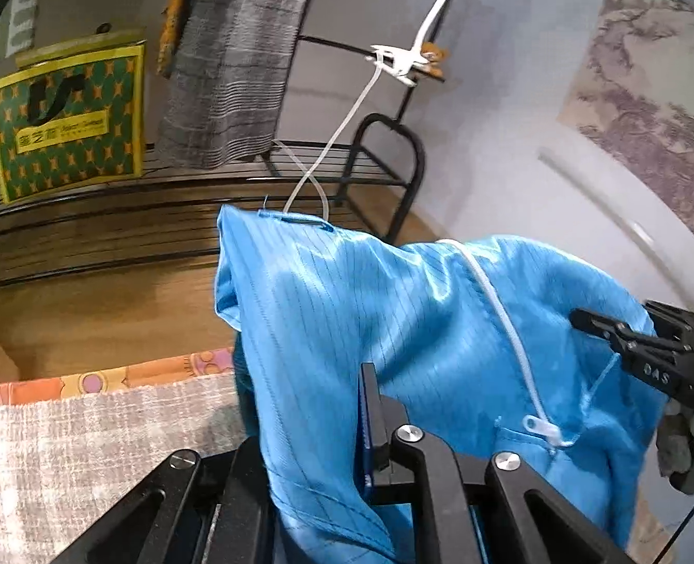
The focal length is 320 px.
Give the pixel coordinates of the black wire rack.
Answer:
(382, 171)

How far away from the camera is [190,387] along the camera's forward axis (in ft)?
0.678

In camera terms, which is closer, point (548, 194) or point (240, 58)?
point (240, 58)

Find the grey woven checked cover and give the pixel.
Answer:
(57, 440)

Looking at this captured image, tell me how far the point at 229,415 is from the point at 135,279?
62.9 cm

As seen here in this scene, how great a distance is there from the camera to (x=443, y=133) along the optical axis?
1.142 meters

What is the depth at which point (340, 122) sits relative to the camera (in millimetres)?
1099

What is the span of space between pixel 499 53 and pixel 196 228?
1181mm

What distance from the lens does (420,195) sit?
1.356 meters

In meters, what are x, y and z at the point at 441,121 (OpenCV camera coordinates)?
(0.384, -0.659, 1.136)

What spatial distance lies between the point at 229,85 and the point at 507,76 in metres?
0.939

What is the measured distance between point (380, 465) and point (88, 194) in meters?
0.685

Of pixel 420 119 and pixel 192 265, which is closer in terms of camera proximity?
pixel 192 265

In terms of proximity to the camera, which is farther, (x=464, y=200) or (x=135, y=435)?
(x=464, y=200)

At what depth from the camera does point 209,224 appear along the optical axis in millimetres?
873

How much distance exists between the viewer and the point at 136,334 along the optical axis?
0.554 metres

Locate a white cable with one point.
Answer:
[333, 140]

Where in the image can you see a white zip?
(506,323)

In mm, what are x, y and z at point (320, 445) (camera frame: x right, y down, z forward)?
(-7, 41, 72)

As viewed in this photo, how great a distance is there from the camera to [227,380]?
0.729 ft

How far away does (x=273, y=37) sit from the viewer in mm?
394
